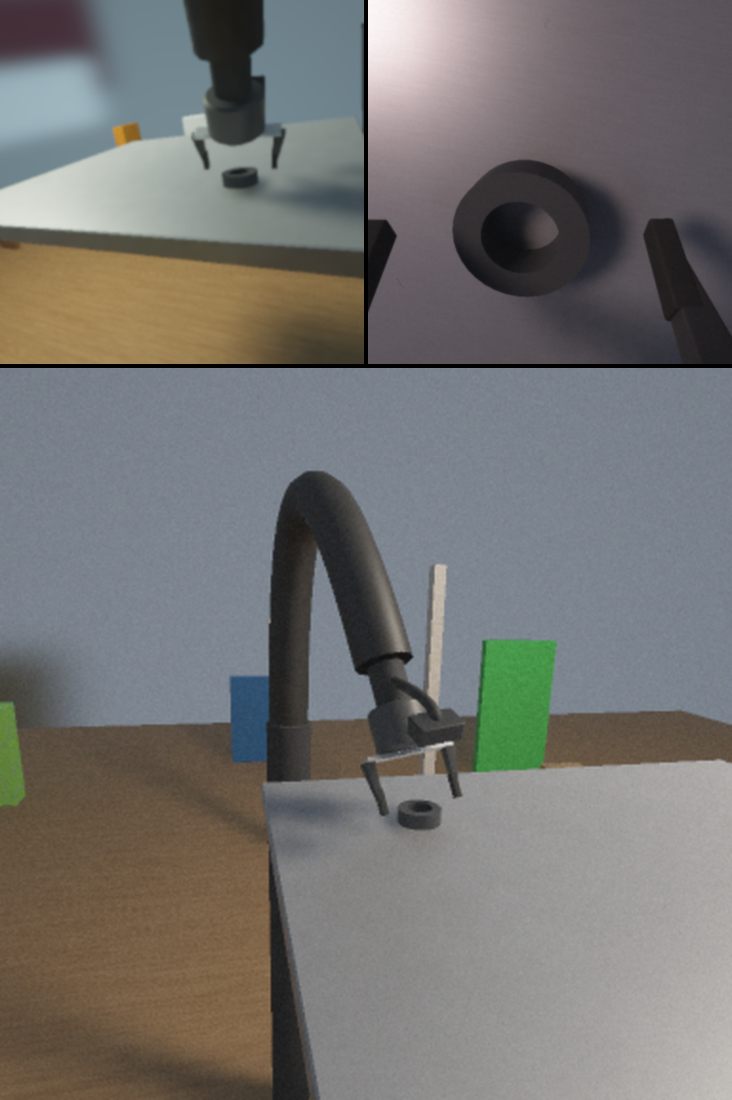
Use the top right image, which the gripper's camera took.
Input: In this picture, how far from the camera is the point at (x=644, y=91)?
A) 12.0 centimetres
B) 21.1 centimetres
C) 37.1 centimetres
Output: A
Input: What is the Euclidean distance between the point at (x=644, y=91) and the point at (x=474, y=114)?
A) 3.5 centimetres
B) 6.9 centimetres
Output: B
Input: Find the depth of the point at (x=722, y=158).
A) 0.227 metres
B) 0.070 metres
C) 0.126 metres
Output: C
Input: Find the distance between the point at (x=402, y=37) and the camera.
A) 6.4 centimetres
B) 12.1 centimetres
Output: B
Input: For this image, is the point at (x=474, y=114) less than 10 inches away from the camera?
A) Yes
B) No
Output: A
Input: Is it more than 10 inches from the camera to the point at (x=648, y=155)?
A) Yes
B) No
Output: B
